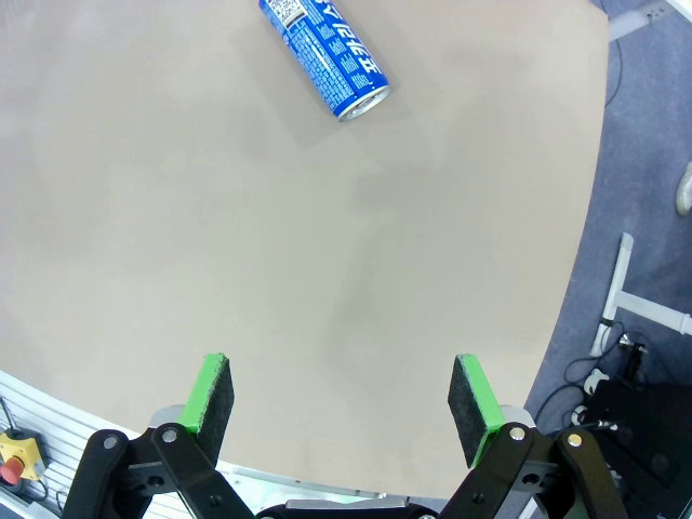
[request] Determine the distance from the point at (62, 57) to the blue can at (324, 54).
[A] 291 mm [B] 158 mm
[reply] A
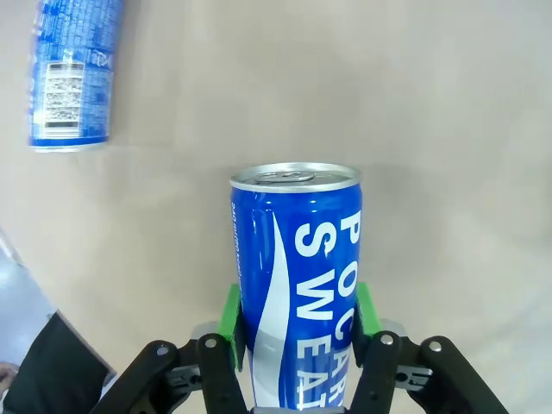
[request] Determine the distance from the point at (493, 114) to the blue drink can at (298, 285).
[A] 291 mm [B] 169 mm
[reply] B
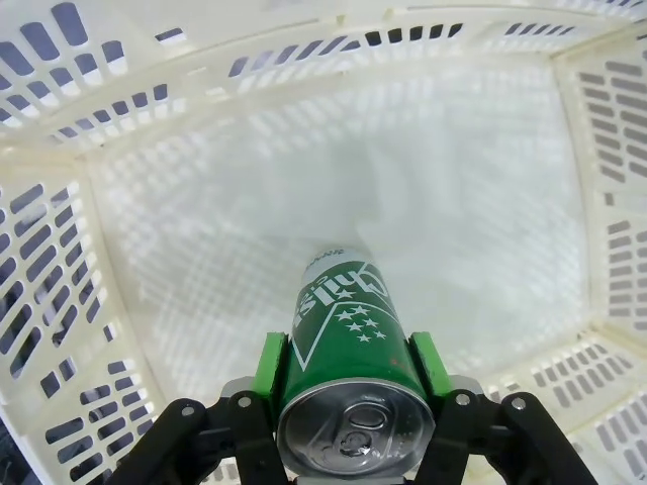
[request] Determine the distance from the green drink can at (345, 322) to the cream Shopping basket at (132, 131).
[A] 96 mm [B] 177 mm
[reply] B
